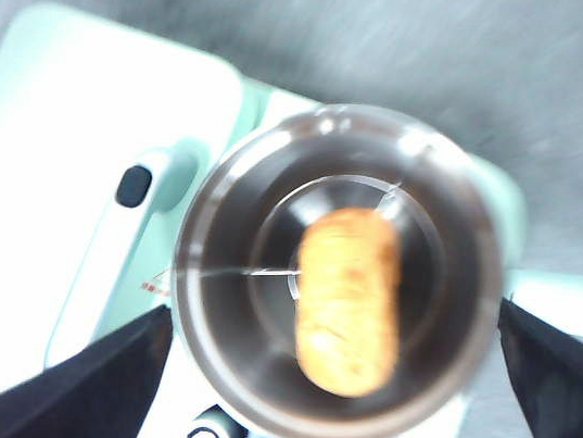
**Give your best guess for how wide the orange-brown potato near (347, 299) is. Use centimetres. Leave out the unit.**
4.5

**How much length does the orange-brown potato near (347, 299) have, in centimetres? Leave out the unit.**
8.5

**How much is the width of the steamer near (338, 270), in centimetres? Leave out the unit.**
14.5

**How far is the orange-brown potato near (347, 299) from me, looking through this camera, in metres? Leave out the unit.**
0.215

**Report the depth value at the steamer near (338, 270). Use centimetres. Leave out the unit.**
21.9

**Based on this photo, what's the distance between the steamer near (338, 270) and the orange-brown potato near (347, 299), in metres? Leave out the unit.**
0.014

